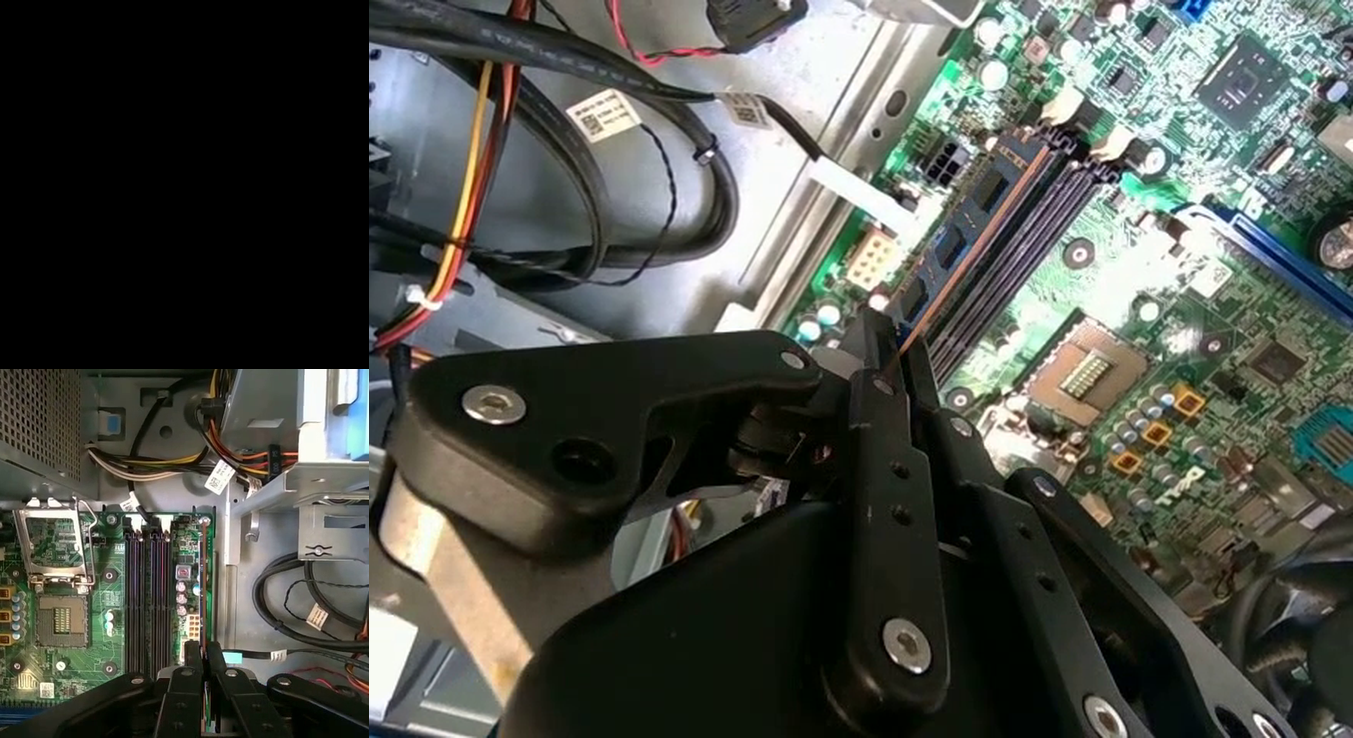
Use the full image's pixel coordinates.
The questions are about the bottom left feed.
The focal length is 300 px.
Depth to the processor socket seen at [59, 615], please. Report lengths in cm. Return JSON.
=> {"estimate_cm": 24.0}
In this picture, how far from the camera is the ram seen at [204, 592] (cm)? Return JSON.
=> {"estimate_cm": 23.1}
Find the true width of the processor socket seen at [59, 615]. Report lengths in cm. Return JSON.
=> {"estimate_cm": 4.1}
